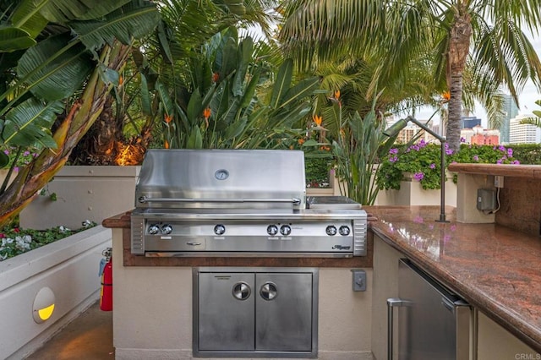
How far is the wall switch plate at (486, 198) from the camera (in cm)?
250.6
